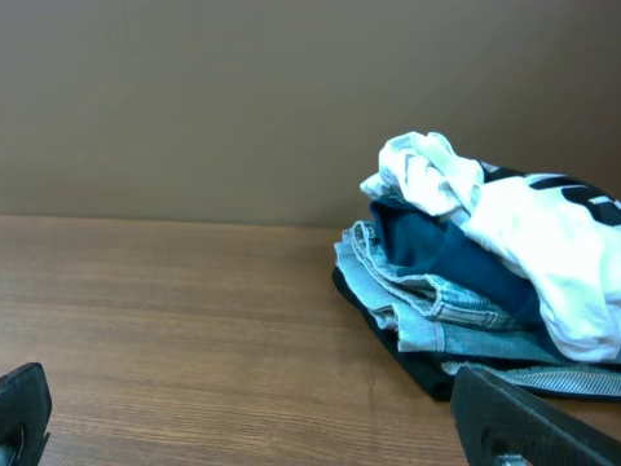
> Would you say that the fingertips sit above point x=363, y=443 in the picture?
Yes.
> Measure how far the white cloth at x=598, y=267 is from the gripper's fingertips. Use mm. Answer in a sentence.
Right now, the white cloth at x=598, y=267 is 304 millimeters from the gripper tips.
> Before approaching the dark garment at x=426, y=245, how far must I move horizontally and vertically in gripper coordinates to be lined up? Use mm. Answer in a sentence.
The alignment correction needed for the dark garment at x=426, y=245 in the gripper frame is 147 millimeters to the right and 95 millimeters down.
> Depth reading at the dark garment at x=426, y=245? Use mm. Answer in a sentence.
From the lens, the dark garment at x=426, y=245 is about 374 millimeters away.
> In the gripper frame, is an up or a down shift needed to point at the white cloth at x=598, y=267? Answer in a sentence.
To aim directly at the white cloth at x=598, y=267, the end effector must shift, in its own frame, down.
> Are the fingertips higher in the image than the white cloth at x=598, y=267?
No.
